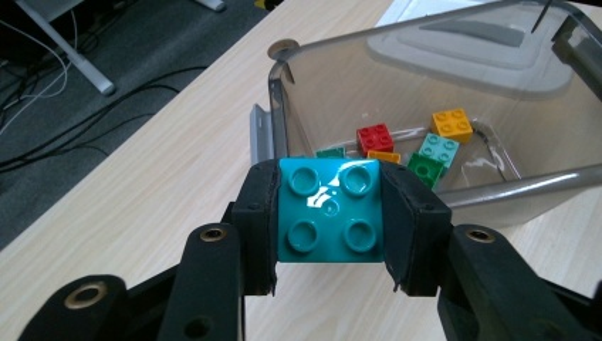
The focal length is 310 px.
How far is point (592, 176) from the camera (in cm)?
16.3
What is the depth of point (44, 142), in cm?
140.3
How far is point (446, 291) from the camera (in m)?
0.073
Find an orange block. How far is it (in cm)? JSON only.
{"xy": [450, 124], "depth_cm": 32.0}
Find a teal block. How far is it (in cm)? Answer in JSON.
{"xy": [328, 191], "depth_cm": 9.9}
